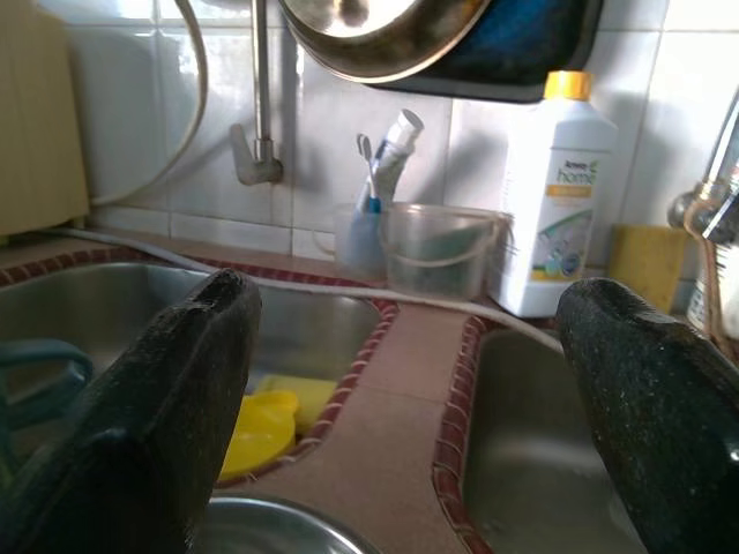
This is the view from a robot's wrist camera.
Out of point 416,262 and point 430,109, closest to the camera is point 416,262.
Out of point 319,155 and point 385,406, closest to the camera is point 385,406.
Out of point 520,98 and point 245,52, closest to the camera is point 520,98.
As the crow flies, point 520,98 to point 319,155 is 9.4 inches.
